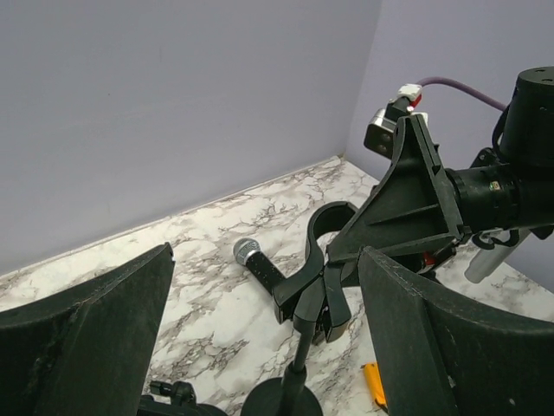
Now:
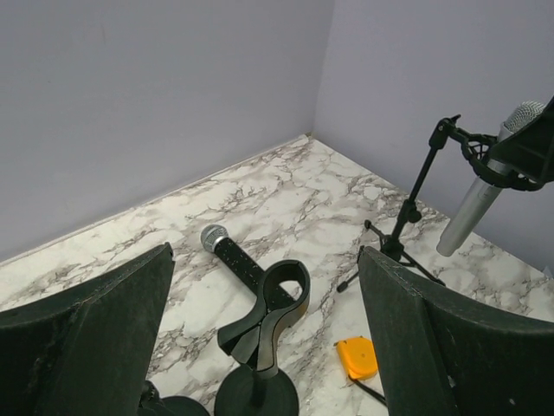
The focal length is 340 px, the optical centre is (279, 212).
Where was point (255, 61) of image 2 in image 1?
[296, 83]
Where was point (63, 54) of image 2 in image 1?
[124, 70]
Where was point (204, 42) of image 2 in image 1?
[250, 64]
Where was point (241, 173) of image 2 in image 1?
[273, 190]
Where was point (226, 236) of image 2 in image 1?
[258, 250]
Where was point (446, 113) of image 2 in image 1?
[483, 142]
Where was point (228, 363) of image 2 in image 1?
[254, 376]
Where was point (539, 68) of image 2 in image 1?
out of view
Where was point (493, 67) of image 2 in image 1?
hidden
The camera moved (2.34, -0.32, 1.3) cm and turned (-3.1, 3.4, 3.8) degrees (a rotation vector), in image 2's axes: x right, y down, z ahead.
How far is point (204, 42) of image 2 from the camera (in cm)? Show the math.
In image 1: (250, 64)
Lens distortion: small
Corrected for the turn = (250, 64) rotated by (3.1, -3.4, -3.8) degrees = (218, 43)
Parallax in x = 218 - 204 = 14 px
Pixels from centre = 218 - 279 = -61 px
Depth = (focal length * move right - pixels from centre * move ahead) / parallax = (340 * 2.34 - (-61) * 1.3) / 14 = (795.6 - (-79.3)) / 14 = 874.9 / 14 = 62.5 cm
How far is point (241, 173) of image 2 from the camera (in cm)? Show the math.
In image 1: (273, 190)
Lens distortion: small
Corrected for the turn = (273, 190) rotated by (3.1, -3.4, -3.8) degrees = (251, 172)
Parallax in x = 251 - 241 = 10 px
Pixels from centre = 251 - 279 = -28 px
Depth = (focal length * move right - pixels from centre * move ahead) / parallax = (340 * 2.34 - (-28) * 1.3) / 10 = (795.6 - (-36.4)) / 10 = 832 / 10 = 83.2 cm
